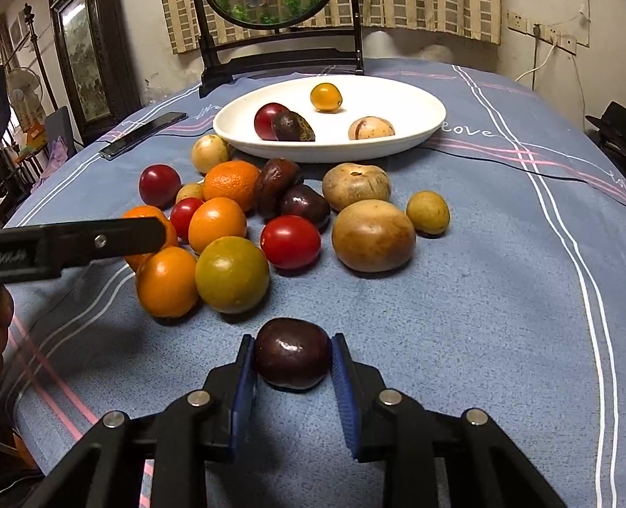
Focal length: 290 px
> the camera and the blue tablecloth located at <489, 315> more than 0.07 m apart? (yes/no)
yes
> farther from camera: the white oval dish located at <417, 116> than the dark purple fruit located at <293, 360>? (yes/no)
yes
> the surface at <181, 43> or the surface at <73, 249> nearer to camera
the surface at <73, 249>
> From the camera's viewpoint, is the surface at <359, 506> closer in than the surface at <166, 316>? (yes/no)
yes
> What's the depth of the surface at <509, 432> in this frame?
~0.08 m
